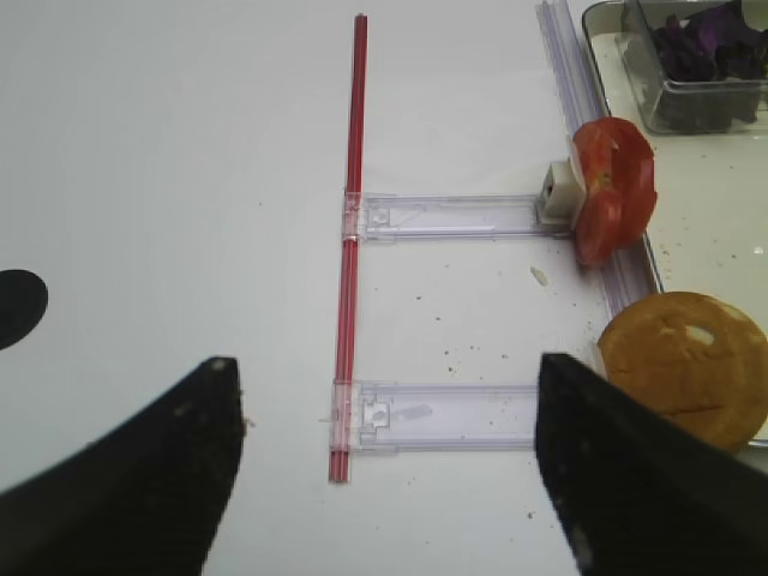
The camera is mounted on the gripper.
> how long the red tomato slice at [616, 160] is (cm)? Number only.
8.4
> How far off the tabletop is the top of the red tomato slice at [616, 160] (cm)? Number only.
6.4
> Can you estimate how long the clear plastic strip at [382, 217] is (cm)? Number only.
12.3
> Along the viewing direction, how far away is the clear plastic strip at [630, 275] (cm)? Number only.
37.3
